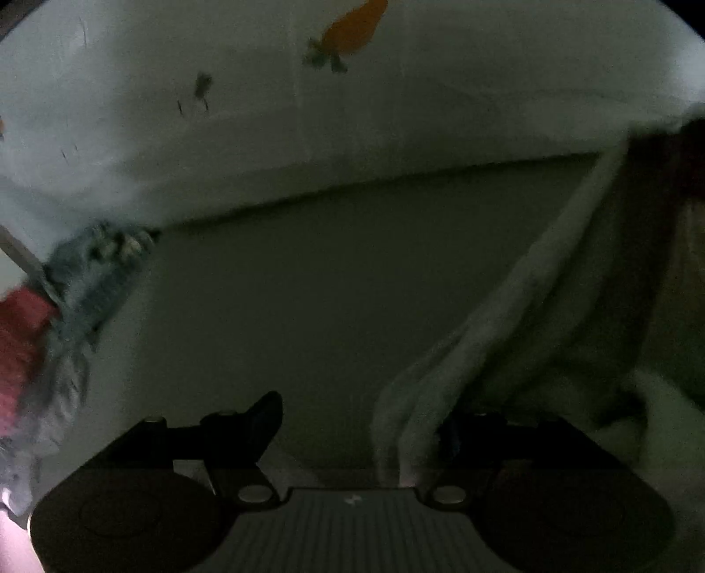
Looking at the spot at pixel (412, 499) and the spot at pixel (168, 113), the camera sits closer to the spot at pixel (412, 499).
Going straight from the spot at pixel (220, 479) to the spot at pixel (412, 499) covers 4.3 cm.
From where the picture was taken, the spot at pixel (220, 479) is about 6.5 cm away.
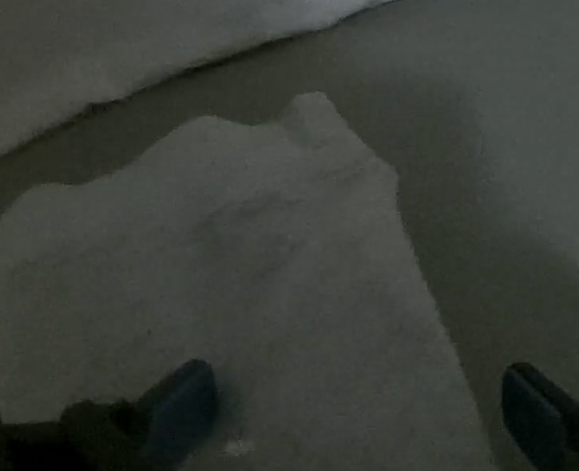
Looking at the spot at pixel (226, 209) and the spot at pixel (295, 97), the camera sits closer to the spot at pixel (226, 209).
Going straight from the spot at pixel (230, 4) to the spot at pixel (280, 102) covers 7.7 cm.
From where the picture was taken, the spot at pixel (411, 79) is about 28.5 cm away.
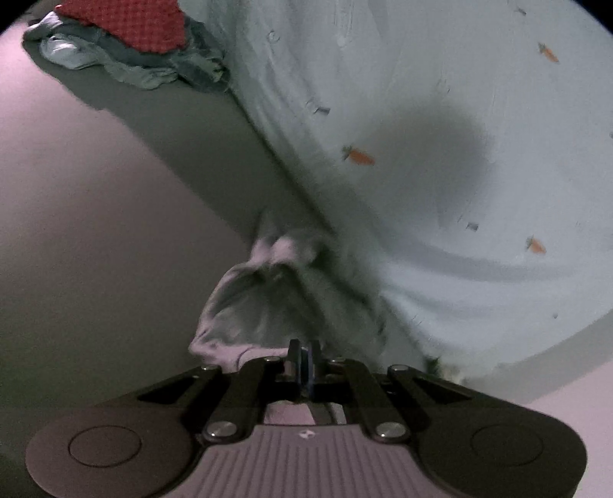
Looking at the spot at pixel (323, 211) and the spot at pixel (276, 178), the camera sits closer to the spot at pixel (276, 178).
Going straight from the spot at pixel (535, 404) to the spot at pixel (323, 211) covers 96.8 cm.
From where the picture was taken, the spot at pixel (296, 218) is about 54.4 cm away.
